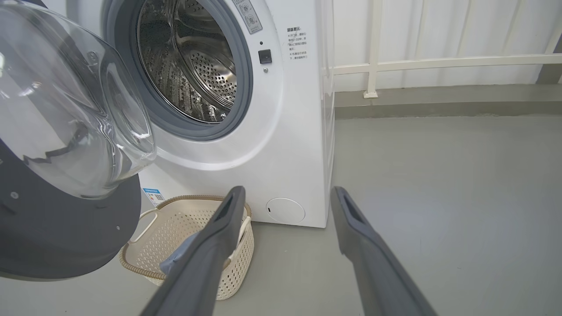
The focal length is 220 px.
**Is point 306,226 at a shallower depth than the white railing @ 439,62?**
Yes.

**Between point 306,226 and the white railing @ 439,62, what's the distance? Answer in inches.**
38.9 inches.

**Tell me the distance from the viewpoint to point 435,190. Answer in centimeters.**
64.8 centimeters.

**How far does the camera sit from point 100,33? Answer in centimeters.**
40.6 centimeters.

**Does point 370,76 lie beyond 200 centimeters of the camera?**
No.

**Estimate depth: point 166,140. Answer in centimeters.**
54.3 centimeters.

